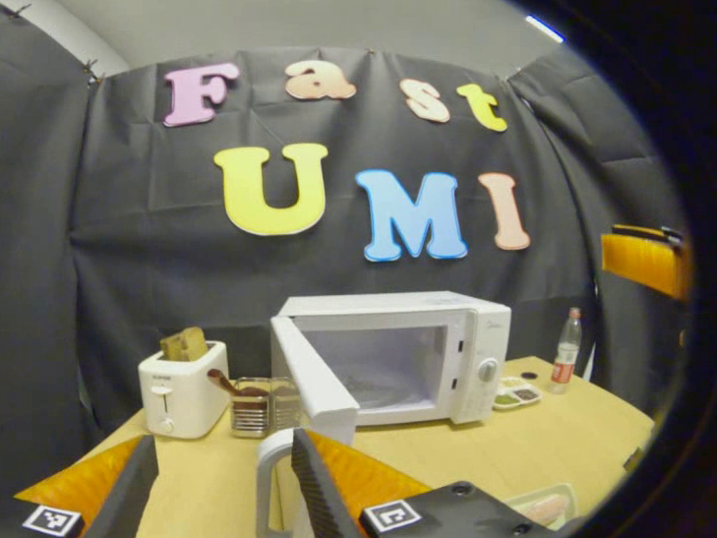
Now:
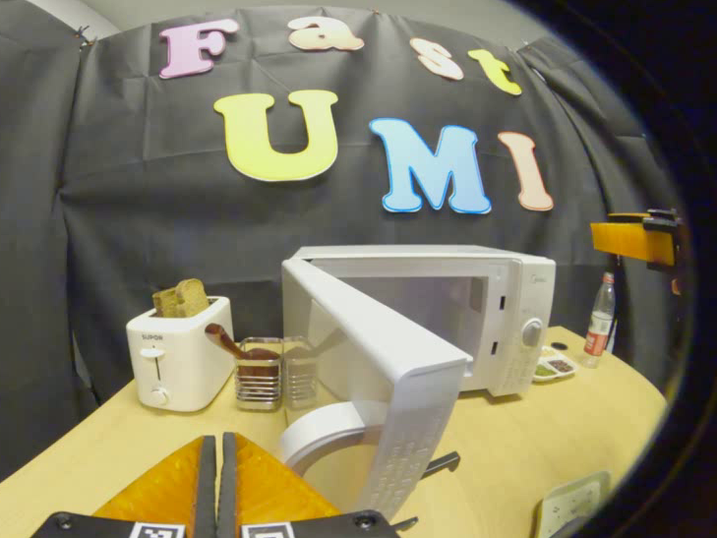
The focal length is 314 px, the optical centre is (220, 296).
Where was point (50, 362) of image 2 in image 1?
[60, 392]
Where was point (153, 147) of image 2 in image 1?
[158, 196]
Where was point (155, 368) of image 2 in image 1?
[163, 402]
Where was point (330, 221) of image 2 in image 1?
[317, 271]
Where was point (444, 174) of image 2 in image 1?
[423, 223]
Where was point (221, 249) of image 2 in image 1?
[218, 295]
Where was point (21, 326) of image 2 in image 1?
[34, 359]
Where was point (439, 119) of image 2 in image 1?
[422, 166]
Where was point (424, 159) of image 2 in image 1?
[405, 209]
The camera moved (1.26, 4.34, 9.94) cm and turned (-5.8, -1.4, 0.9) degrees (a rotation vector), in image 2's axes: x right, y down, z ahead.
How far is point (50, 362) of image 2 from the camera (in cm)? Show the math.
Match in image 1: (60, 392)
Lens distortion: too large to triangulate
Depth by eye ≈ 77.6 cm
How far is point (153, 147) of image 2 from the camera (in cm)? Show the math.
Match in image 1: (158, 196)
Lens distortion: too large to triangulate
Depth by eye ≈ 80.3 cm
